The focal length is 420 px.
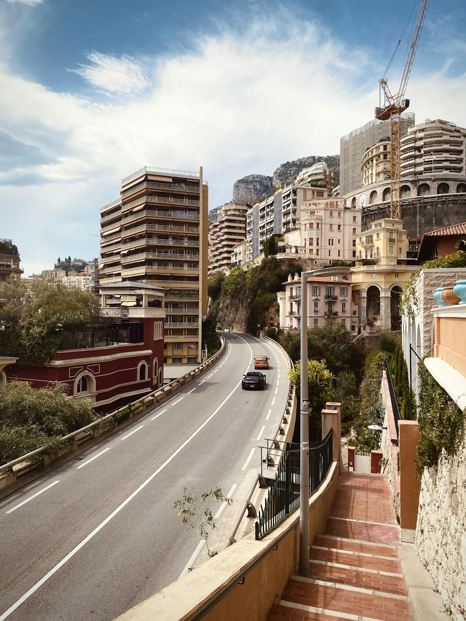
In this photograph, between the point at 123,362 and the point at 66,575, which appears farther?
the point at 123,362

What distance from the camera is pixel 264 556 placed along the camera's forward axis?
5805mm

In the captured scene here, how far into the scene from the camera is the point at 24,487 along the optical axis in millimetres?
14242

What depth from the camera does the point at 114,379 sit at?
28094 millimetres

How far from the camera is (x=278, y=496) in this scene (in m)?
7.86

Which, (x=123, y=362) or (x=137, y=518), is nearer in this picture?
(x=137, y=518)

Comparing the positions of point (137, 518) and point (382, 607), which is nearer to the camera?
point (382, 607)

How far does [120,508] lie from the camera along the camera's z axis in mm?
12984

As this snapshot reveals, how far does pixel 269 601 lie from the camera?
599 centimetres

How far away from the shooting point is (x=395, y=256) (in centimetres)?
6356

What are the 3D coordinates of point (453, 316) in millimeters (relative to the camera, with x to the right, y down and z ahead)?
(4074, 103, 7758)

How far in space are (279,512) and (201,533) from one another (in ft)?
8.73

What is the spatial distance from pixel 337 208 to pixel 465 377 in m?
71.7

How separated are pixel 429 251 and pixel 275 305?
1788 inches

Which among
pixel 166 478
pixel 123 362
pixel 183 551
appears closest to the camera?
pixel 183 551

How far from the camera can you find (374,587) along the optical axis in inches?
276

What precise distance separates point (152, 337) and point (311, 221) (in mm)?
47815

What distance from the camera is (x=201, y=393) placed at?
29.9 metres

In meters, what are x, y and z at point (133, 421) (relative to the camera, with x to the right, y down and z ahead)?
(-5.45, 6.05, 22.92)

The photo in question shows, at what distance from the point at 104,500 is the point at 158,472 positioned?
2671mm

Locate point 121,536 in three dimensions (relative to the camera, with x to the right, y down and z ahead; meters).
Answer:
(-3.02, 6.11, 11.35)

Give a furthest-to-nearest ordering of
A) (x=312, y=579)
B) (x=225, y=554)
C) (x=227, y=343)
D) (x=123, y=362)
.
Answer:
1. (x=227, y=343)
2. (x=123, y=362)
3. (x=312, y=579)
4. (x=225, y=554)

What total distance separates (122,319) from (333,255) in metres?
50.1
